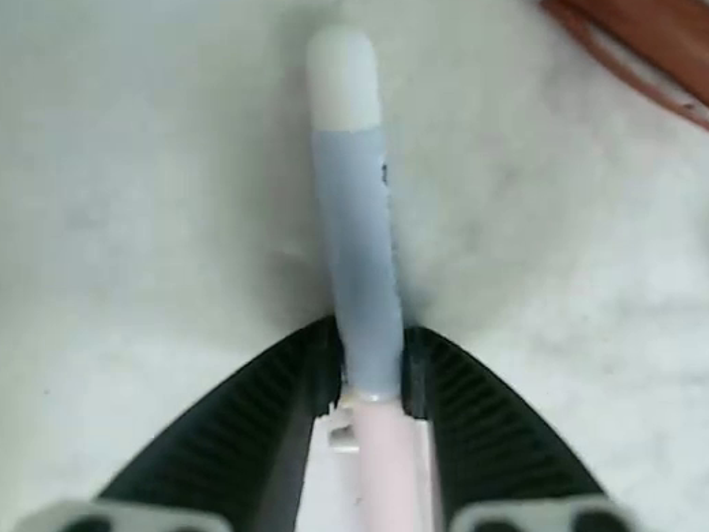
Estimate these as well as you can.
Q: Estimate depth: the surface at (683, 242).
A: ~115 millimetres.
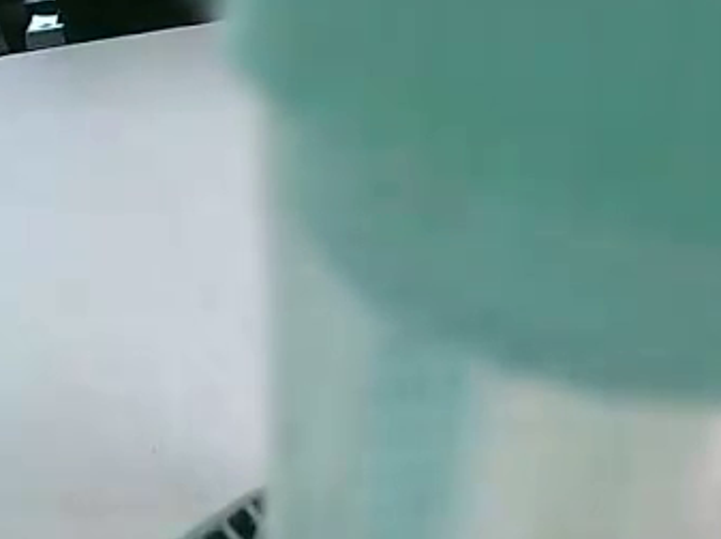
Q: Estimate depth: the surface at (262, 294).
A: ~331 millimetres.
